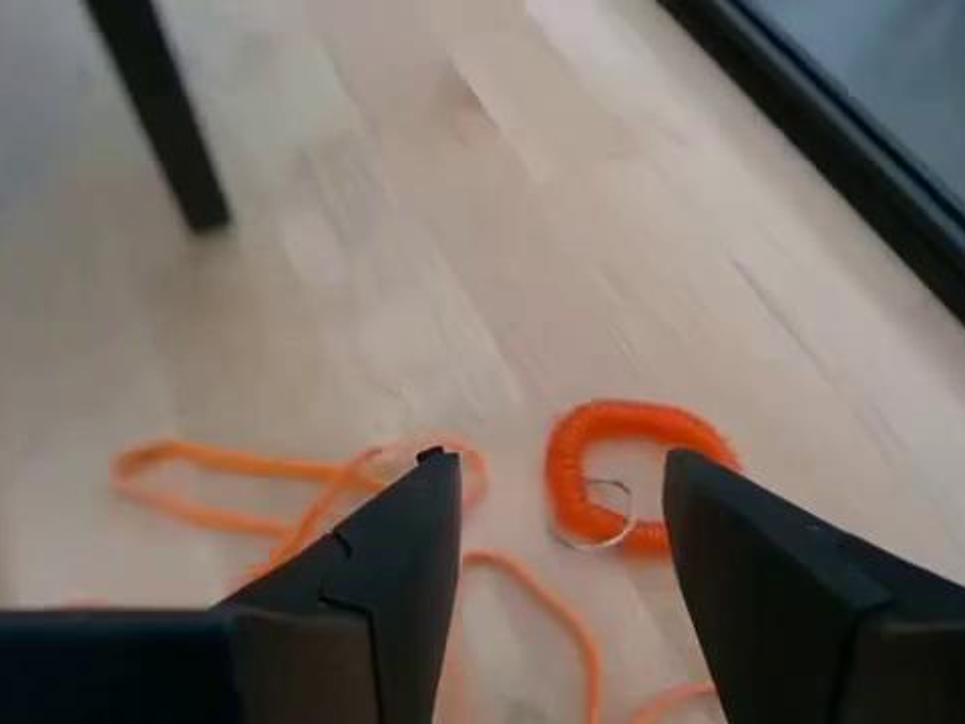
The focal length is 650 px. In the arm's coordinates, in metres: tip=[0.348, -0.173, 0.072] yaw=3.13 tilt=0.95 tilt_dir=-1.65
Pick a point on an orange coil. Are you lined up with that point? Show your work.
Orange coil: at (600, 421)
Spot straight below the gripper: (511, 591)
Error right in the image: about 0.026 m
Error up in the image: about 0.049 m
Image right, in the arm's axes = (cos(yaw), sin(yaw)) = (cos(3.13), sin(3.13)) = (-1.000, 0.012)
Image up, in the arm's axes = (-sin(yaw), cos(yaw)) = (-0.012, -1.000)
Move = error right * image right + error up * image up = 0.026 * (-1.000, 0.012) + 0.049 * (-0.012, -1.000) = (-0.027, -0.049) m
New position = tip + move = (0.348, -0.173) + (-0.027, -0.049) = (0.321, -0.222) m
Distance to move = sqrt((-0.027)^2 + (-0.049)^2) = 0.056 m
Lined up (within 0.02 m)? 0.056 >= 0.02, so no
